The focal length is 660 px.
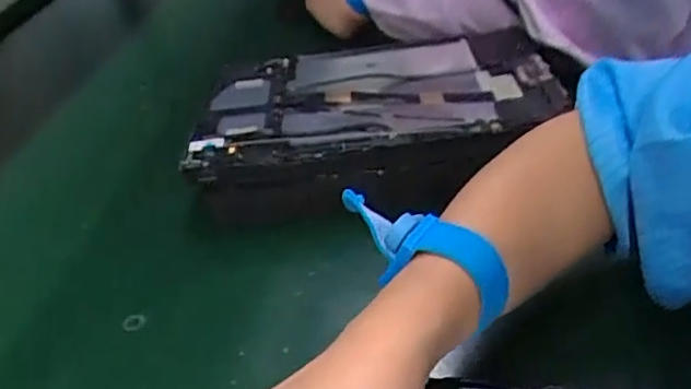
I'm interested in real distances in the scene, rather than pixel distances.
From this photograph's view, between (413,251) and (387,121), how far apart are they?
0.178 m

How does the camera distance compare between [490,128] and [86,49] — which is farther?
[86,49]

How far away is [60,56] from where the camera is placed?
1.045 metres

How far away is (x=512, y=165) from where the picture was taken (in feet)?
0.950

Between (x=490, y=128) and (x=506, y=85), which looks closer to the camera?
(x=490, y=128)

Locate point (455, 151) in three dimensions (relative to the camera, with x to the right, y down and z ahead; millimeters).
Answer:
(64, -25, 388)

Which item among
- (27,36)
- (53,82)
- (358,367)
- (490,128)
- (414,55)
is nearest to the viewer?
(358,367)

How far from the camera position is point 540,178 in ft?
0.914

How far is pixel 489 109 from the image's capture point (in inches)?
16.34

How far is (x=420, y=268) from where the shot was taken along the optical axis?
0.828ft

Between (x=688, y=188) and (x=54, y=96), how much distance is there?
105.3cm

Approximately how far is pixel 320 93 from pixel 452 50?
0.109m

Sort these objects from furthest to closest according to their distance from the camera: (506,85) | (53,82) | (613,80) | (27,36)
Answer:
1. (53,82)
2. (27,36)
3. (506,85)
4. (613,80)

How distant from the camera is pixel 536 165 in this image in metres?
0.285

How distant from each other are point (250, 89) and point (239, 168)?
0.095 metres

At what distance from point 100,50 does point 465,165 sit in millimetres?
930

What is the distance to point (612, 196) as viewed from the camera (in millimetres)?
277

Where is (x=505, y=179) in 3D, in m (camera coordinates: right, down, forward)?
(0.068, -0.006, 0.281)

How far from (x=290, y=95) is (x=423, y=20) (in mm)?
148

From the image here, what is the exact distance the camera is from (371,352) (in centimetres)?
21.9

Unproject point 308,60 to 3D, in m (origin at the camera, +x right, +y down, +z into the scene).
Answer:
(-0.027, -0.100, 0.495)

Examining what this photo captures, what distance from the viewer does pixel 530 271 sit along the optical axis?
27.2 cm

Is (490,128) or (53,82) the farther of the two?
(53,82)
